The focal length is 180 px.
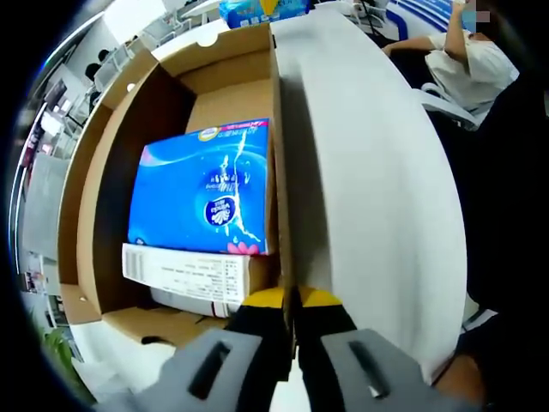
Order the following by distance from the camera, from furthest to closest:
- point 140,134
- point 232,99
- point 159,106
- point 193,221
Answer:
point 232,99
point 159,106
point 140,134
point 193,221

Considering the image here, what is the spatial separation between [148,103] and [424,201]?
1.062 ft

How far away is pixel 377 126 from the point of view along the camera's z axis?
174 mm

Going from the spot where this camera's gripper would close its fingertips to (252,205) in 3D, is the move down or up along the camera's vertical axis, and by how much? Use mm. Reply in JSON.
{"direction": "up", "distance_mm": 53}

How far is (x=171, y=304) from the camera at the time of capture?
126 millimetres

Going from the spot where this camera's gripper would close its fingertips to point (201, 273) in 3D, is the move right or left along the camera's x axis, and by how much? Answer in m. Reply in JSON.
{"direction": "left", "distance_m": 0.046}

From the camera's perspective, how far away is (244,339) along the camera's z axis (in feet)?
0.180

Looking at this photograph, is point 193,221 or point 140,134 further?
point 140,134

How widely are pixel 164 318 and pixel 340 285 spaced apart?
15.7 centimetres

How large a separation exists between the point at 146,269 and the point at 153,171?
79mm

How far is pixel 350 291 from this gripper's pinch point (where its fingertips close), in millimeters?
65

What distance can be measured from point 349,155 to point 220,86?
8.06 inches

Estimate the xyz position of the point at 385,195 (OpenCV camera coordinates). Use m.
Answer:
(0.096, -0.014, 0.157)

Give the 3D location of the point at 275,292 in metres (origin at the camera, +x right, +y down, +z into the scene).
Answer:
(-0.006, 0.047, 0.095)

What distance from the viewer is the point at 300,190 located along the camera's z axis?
16.6 cm

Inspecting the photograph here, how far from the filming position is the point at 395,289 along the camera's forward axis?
0.445 ft

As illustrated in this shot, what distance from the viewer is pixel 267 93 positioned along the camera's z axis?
7.78 inches

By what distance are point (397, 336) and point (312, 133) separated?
0.231m

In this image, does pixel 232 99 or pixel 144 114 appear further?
pixel 232 99

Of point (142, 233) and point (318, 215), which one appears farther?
point (318, 215)

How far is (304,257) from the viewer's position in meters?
0.152

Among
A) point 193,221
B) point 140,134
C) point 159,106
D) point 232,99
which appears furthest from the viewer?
point 232,99

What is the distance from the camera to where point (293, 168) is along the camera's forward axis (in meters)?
0.171

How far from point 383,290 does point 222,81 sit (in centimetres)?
31.7

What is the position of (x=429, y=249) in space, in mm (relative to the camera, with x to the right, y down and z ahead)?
(147, 41, 139)

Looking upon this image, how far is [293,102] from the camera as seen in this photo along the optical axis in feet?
0.628

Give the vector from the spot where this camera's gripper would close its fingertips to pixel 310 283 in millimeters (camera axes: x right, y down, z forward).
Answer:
(23, 14, 22)
